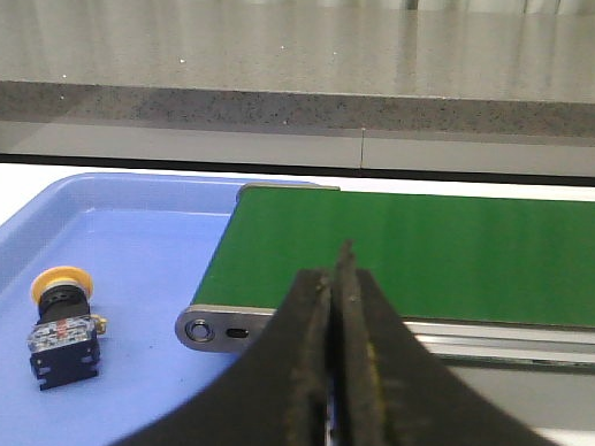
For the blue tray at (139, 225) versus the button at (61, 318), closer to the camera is the button.
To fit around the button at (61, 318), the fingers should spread 4.5 cm.
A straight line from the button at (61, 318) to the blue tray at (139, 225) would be 16.9 cm long.
